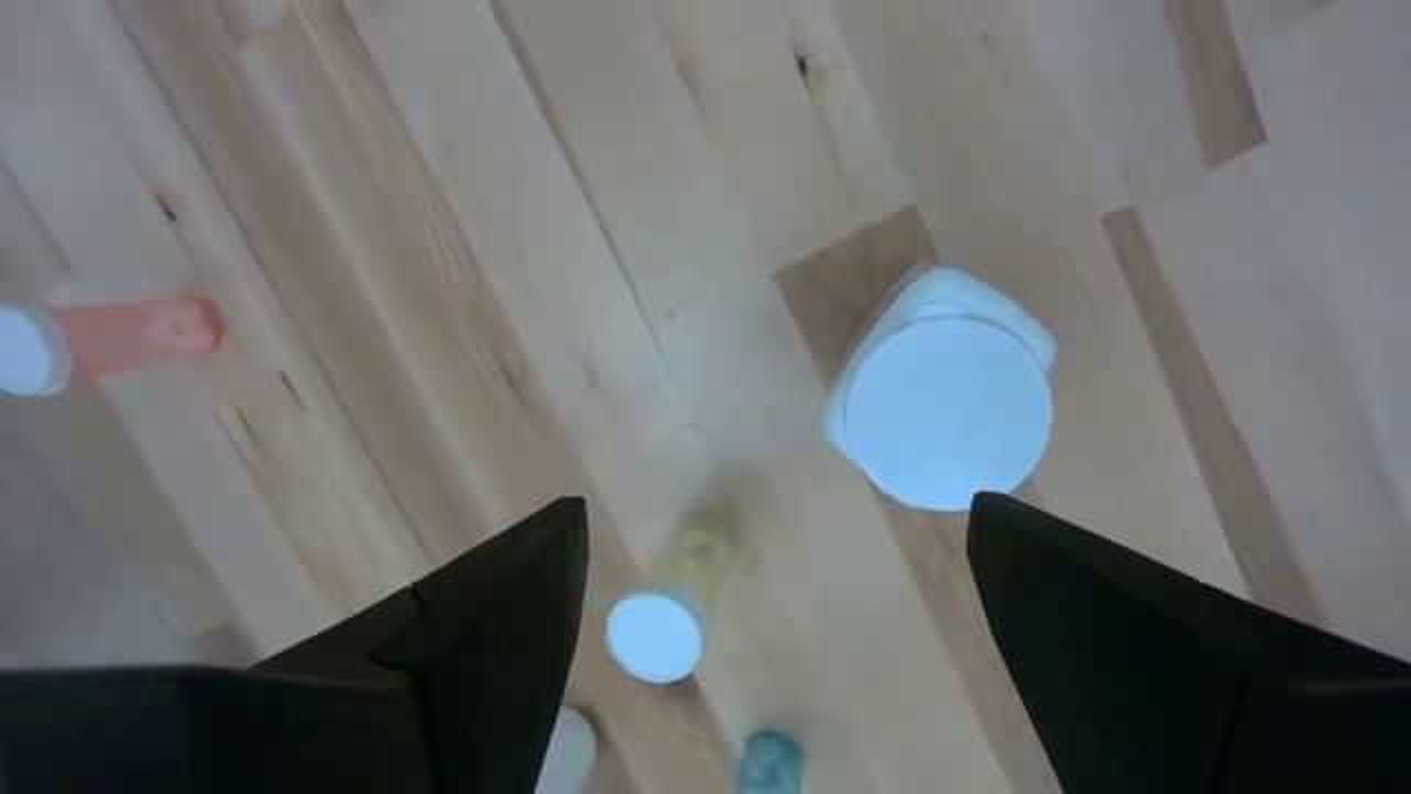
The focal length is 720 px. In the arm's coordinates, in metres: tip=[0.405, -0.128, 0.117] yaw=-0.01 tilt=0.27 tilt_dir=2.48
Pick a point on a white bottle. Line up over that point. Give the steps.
White bottle: pixel (938, 420)
Going straight down, the gripper lands at: (827, 395)
Error right in the picture ≈ 0.026 m
Error up in the picture ≈ 0.010 m, after correcting for the viewing angle (in raw pixels, the point is below the landing spot)
Picture right, in the arm's axes = (cos(yaw), sin(yaw)) = (cos(-0.01), sin(-0.01)) = (1.000, -0.010)
Picture up, in the arm's axes = (-sin(yaw), cos(yaw)) = (0.010, 1.000)
Move = error right * picture right + error up * picture up = 0.026 * (1.000, -0.010) + 0.010 * (0.010, 1.000) = (0.026, 0.010) m
New position = tip + move = (0.405, -0.128) + (0.026, 0.010) = (0.431, -0.118) m
Distance to move = sqrt(0.026^2 + 0.010^2) = 0.028 m
Lined up already (within 0.02 m)? 0.028 >= 0.02, so no
